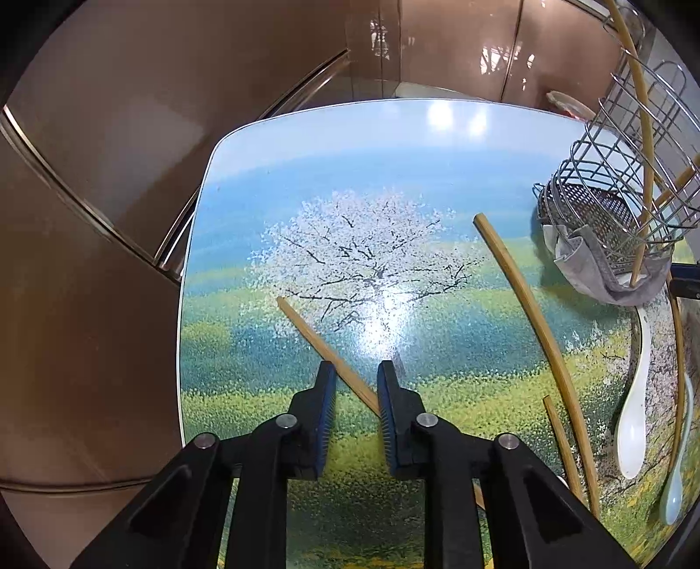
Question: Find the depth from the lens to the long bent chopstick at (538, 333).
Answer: 141 mm, roughly.

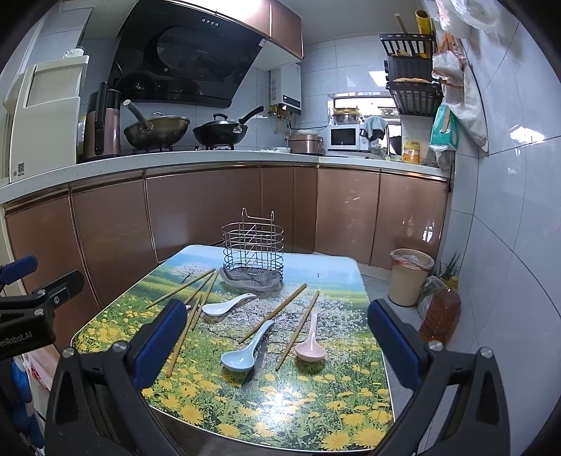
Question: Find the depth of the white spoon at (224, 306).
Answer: 427 mm, roughly.

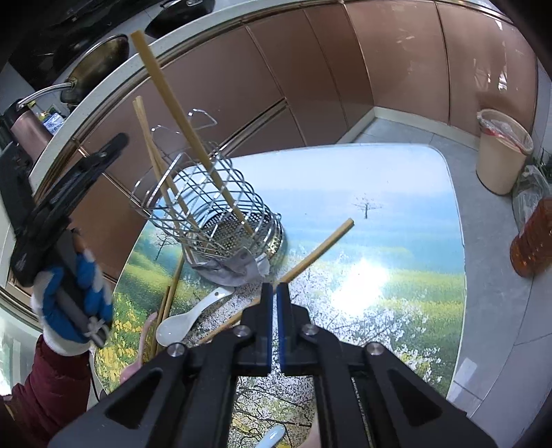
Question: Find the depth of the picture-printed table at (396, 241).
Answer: 198 mm, roughly.

